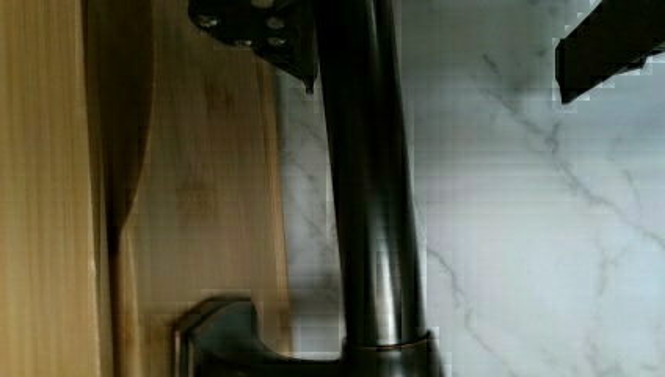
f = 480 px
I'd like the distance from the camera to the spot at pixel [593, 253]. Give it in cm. The spot at pixel [593, 253] has a depth from the camera of 19.9 centimeters.
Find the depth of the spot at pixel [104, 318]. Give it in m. The distance between the lens and the spot at pixel [104, 318] is 0.096 meters.
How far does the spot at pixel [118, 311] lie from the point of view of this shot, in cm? The spot at pixel [118, 311] has a depth from the camera of 10.1 centimeters.
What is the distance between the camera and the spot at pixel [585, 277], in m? The spot at pixel [585, 277] is at a depth of 0.199 meters.
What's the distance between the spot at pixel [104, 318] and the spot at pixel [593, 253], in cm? The 3D distance between the spot at pixel [104, 318] and the spot at pixel [593, 253] comes to 18.2 centimeters.
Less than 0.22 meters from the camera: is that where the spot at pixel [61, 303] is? Yes.
